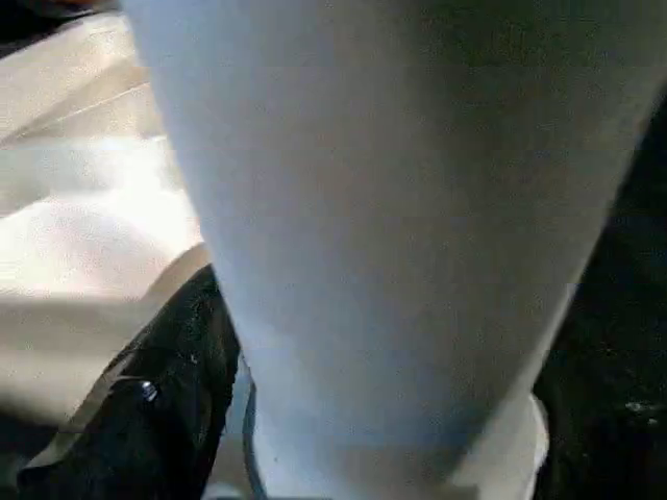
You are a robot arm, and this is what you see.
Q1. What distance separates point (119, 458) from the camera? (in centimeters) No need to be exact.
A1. 5

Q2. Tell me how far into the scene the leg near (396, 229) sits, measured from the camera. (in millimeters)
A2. 48

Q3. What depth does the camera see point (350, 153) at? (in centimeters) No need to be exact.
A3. 4

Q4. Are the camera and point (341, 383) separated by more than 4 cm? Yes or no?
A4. yes

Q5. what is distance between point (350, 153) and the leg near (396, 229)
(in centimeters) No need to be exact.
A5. 1

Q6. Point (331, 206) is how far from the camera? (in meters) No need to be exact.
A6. 0.05

